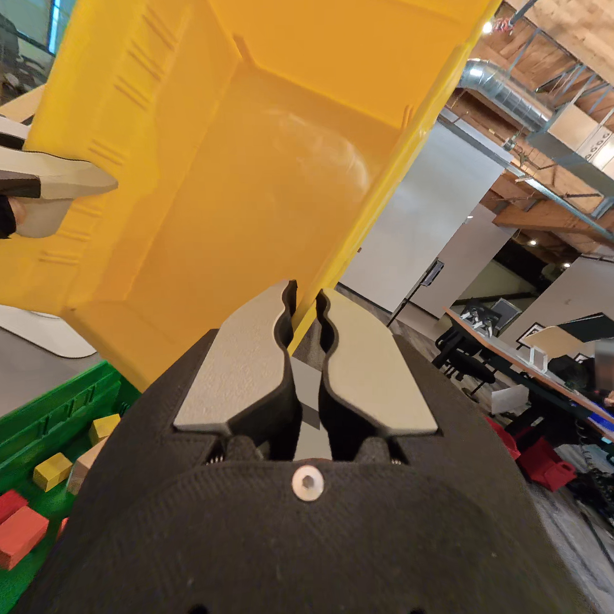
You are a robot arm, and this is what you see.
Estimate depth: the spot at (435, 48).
~146mm.
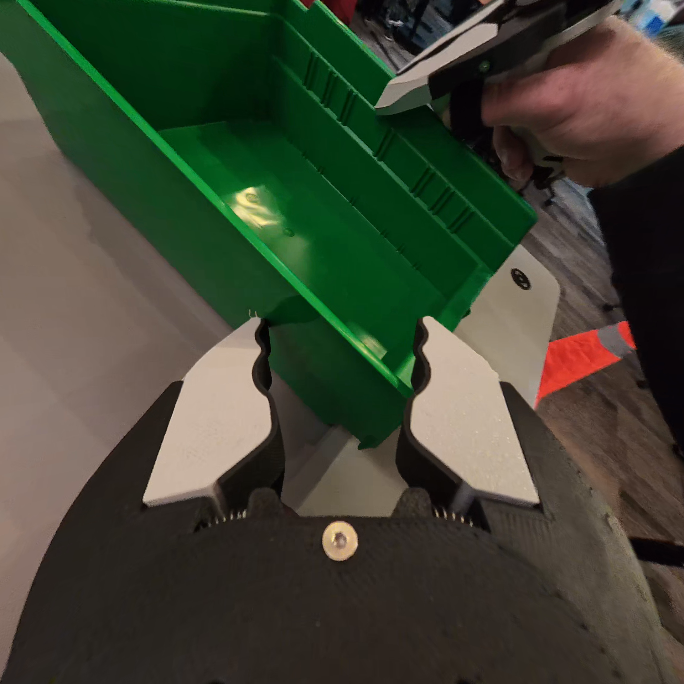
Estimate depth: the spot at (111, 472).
~63mm.
